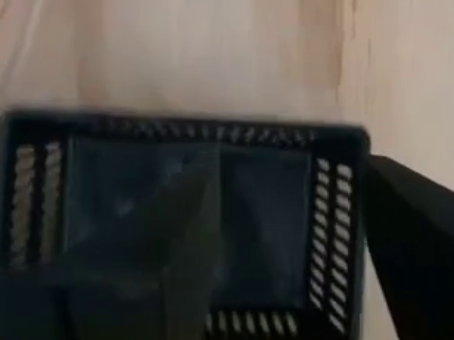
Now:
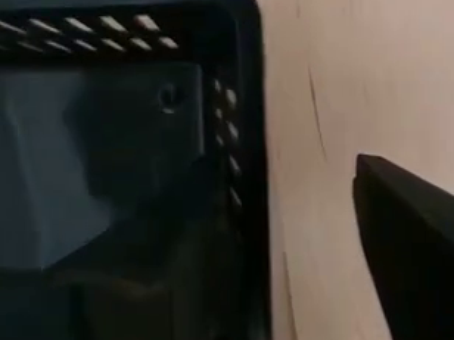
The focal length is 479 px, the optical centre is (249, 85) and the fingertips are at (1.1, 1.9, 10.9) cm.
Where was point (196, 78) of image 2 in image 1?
[307, 158]
